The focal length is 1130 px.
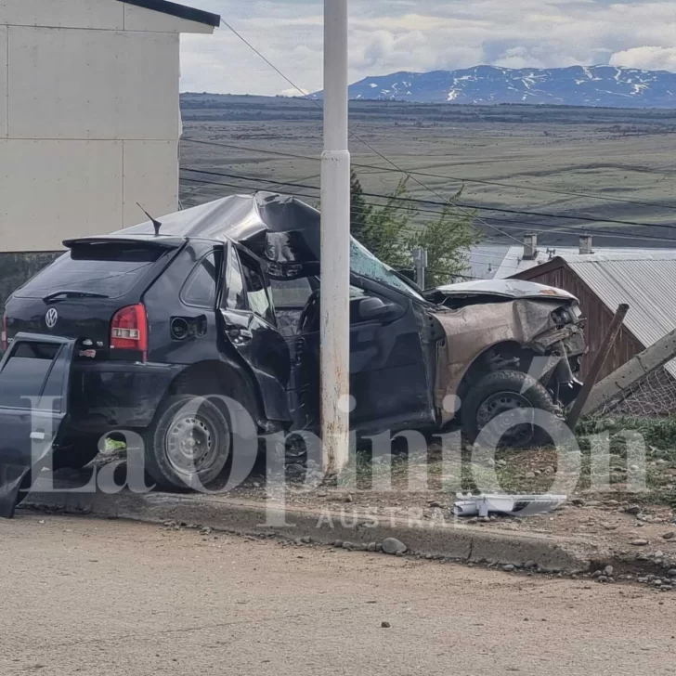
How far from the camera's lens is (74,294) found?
299 inches

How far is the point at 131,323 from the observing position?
7.37 m

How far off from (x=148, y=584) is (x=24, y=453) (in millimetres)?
1783

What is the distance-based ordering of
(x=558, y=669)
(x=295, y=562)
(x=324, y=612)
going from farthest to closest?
(x=295, y=562) > (x=324, y=612) > (x=558, y=669)

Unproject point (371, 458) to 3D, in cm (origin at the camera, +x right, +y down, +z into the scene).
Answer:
(25, 90, 848)

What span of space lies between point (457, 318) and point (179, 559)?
3341 millimetres

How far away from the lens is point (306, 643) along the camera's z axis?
192 inches

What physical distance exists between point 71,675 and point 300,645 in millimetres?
960

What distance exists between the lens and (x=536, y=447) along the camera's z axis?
8609 mm

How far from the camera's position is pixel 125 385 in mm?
7328

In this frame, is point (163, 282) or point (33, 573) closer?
point (33, 573)

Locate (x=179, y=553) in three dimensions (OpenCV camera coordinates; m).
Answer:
(-0.92, 1.25, 6.56)

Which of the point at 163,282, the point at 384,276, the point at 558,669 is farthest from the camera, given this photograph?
the point at 384,276

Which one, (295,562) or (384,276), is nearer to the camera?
(295,562)

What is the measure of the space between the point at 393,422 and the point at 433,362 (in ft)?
1.92

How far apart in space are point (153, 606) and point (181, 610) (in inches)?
6.0

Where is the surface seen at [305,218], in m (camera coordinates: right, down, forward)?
(-0.25, -0.92, 8.75)

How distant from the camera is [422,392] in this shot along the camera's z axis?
8.62 metres

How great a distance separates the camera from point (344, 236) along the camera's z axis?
25.5ft

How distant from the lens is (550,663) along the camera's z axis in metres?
4.60

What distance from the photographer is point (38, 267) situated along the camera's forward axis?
17.0 m

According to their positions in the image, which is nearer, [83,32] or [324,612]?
[324,612]

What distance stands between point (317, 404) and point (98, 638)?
370 cm
